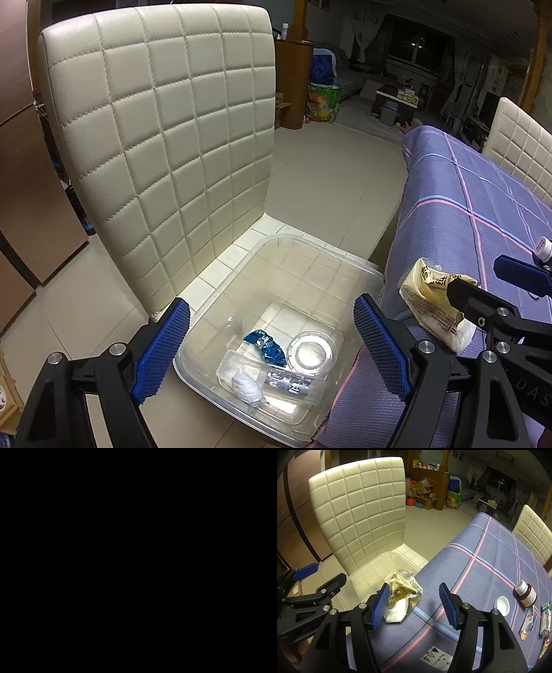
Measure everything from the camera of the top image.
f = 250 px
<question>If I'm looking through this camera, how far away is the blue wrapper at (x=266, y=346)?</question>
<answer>about 38.0 centimeters</answer>
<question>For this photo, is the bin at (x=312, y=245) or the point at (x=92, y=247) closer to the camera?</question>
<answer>the bin at (x=312, y=245)</answer>
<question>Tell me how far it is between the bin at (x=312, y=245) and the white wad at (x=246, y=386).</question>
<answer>about 24.3 centimeters</answer>
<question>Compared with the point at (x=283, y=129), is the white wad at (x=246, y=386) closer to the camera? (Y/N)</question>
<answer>Y</answer>
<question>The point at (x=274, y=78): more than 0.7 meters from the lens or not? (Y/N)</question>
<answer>N</answer>
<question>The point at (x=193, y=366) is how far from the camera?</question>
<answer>about 27.1 centimeters</answer>
